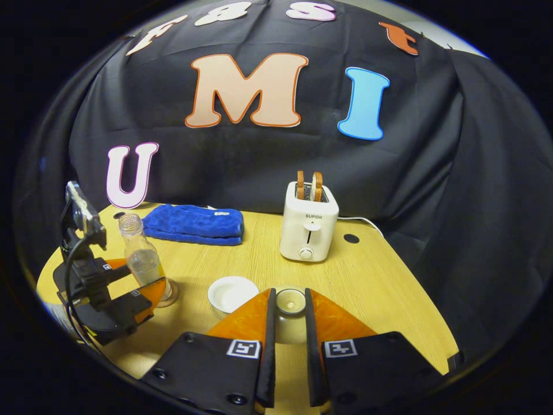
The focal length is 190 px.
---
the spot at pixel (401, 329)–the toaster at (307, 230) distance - 34 centimeters
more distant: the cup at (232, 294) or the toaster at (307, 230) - the toaster
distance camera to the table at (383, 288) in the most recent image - 36 centimeters
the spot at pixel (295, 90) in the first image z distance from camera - 49 centimeters
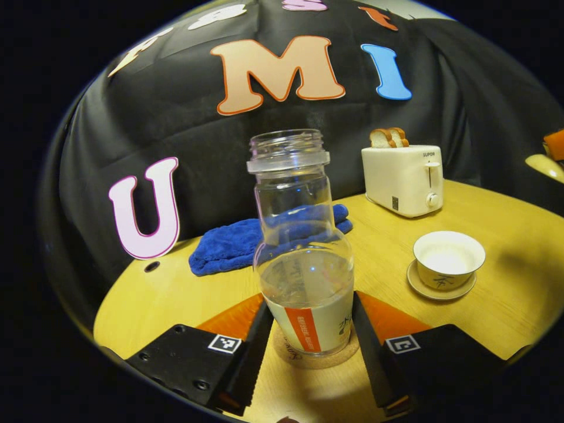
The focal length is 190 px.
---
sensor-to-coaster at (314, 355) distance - 11 centimeters
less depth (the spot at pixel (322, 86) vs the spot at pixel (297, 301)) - the spot at pixel (297, 301)
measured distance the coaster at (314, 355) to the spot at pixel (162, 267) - 43 centimeters
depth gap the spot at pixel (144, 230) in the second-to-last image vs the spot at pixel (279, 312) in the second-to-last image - 37 centimeters
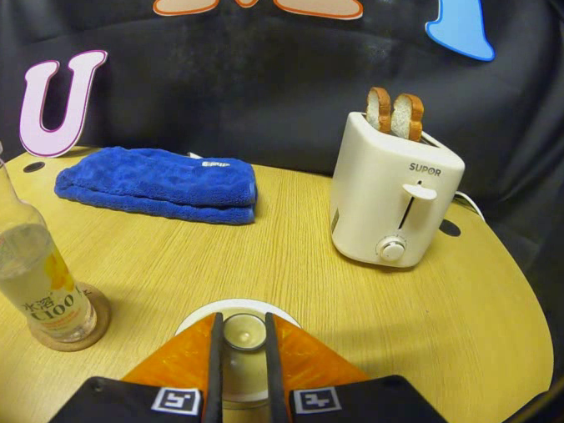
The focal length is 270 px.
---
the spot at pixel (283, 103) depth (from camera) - 49 centimeters
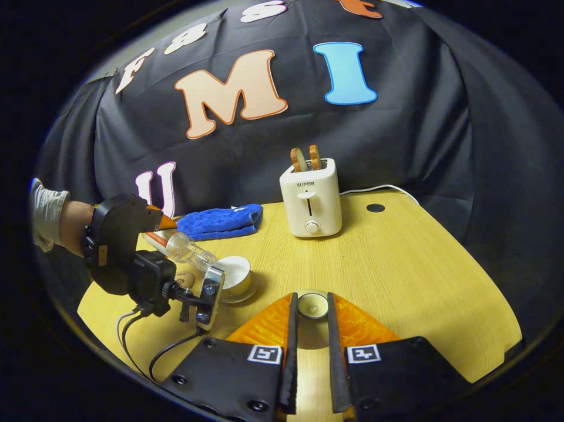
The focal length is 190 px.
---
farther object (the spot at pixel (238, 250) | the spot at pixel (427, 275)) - the spot at pixel (238, 250)
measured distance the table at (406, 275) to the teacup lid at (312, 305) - 23 centimeters
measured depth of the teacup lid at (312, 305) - 13 centimeters
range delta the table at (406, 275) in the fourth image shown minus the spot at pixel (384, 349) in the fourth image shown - 20 centimeters
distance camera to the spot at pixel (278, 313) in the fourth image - 11 centimeters
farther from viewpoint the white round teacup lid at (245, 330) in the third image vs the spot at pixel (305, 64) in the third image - the spot at pixel (305, 64) in the third image
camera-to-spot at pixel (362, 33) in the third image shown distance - 38 centimeters
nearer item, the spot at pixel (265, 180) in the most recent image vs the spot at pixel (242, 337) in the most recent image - the spot at pixel (242, 337) in the most recent image
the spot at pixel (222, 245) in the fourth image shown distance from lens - 52 centimeters
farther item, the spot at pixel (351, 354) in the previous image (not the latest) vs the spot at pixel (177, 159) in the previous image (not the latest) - the spot at pixel (177, 159) in the previous image (not the latest)
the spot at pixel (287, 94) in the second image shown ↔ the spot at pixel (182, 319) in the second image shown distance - 58 centimeters
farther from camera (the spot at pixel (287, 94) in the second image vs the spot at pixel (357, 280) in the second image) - the spot at pixel (287, 94) in the second image
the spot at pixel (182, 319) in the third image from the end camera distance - 21 centimeters
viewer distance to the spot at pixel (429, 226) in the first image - 62 centimeters
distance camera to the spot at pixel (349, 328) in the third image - 24 centimeters
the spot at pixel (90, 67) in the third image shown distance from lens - 43 centimeters
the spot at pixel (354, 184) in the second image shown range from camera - 55 centimeters
